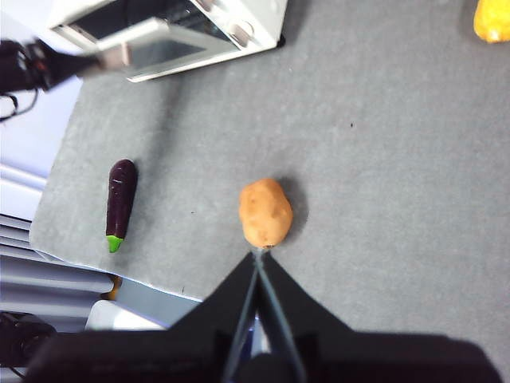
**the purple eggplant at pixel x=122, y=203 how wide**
4.1 centimeters.

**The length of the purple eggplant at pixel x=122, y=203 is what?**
16.4 centimeters.

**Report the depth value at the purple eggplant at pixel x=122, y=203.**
64.0 centimeters.

